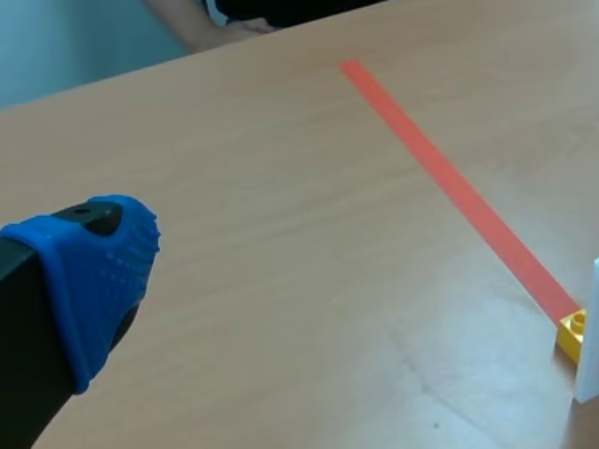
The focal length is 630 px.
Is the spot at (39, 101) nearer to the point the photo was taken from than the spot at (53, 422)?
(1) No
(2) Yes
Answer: 1
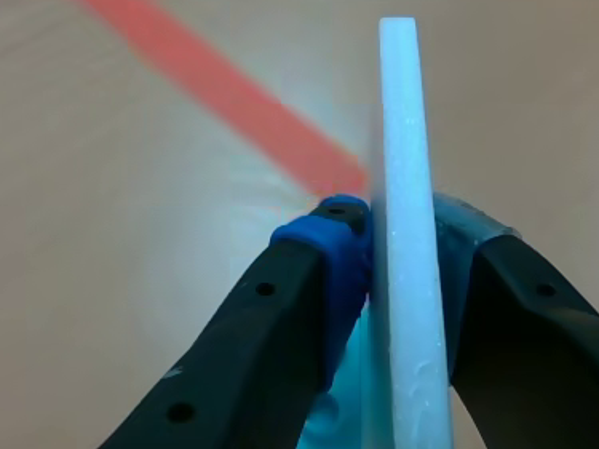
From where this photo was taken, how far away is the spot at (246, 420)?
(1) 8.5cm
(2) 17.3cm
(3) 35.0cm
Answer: 1
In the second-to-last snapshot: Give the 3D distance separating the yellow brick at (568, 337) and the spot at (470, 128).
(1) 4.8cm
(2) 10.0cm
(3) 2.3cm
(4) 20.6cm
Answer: 4
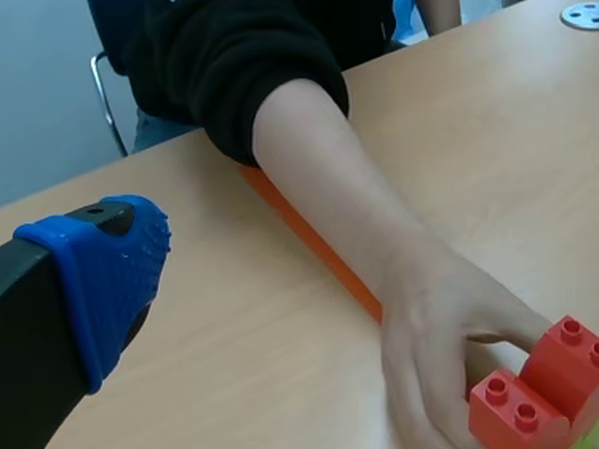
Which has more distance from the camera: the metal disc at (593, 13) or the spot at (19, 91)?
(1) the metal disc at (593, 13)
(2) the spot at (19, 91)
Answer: 2
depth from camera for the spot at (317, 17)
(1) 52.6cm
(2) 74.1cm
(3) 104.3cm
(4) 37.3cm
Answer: 2
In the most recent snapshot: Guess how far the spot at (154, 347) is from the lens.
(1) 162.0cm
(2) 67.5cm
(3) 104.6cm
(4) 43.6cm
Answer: 4
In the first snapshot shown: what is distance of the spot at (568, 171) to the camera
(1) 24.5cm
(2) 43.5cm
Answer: 2
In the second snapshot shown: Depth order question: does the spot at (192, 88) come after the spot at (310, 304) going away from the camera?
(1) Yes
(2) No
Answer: 1
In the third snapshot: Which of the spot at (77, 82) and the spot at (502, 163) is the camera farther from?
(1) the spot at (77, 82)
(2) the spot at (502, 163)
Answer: 1
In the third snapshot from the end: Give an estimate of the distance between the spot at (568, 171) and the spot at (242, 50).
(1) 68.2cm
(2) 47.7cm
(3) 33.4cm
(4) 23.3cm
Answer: 3
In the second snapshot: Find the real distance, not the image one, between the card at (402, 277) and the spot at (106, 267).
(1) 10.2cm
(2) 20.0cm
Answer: 1
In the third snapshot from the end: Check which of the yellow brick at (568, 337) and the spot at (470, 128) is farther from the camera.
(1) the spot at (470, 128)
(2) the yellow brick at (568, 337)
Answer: 1
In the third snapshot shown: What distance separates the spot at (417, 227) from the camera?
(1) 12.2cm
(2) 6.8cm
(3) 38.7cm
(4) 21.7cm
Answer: 3
